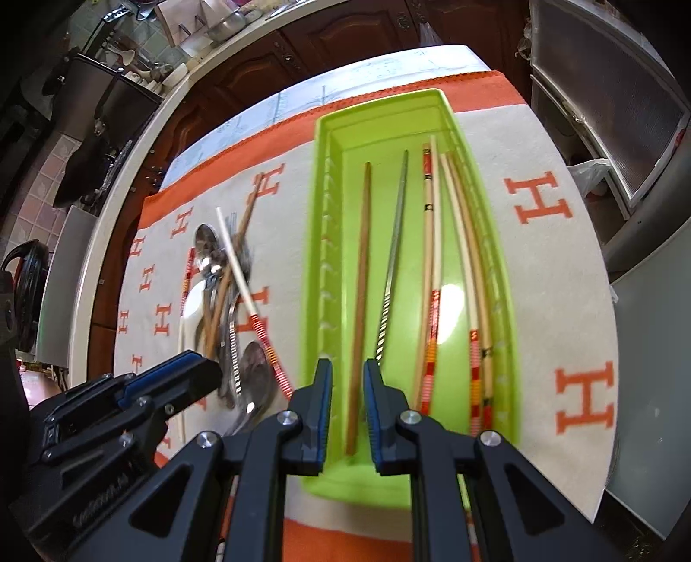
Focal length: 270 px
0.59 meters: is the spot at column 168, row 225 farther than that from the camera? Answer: no
